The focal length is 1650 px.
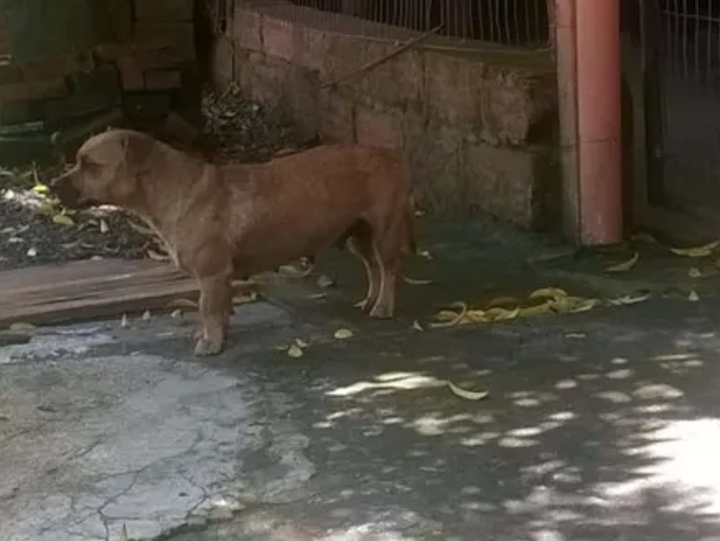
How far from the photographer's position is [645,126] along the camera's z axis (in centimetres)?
794

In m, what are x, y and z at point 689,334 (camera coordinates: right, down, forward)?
(1.22, 0.23, 6.17)

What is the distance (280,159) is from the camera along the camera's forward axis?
6.60m

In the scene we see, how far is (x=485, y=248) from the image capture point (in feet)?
25.8

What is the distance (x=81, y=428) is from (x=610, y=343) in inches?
78.0

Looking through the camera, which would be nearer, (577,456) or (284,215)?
(577,456)

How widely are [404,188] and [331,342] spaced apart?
759 millimetres

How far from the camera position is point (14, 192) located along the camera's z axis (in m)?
9.58

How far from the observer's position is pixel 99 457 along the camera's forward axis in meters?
5.04

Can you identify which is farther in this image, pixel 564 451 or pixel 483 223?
pixel 483 223

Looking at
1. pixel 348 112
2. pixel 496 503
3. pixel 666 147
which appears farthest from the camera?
pixel 348 112

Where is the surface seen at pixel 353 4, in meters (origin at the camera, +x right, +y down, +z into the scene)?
(-0.04, -1.70, 10.55)

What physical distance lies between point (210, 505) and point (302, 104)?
6177 mm

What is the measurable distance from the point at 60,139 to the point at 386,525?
648 cm

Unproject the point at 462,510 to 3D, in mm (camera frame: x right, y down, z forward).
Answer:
(278, 652, 4516)

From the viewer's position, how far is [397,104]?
901 centimetres

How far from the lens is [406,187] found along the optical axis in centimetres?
672

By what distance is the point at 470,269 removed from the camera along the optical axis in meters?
7.48

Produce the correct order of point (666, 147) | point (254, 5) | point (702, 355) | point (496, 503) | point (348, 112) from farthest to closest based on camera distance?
point (254, 5) > point (348, 112) > point (666, 147) > point (702, 355) > point (496, 503)

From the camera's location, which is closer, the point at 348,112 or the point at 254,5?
the point at 348,112

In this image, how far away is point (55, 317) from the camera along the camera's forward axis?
6752 mm

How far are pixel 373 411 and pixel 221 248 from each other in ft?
3.82

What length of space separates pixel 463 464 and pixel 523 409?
0.56 metres
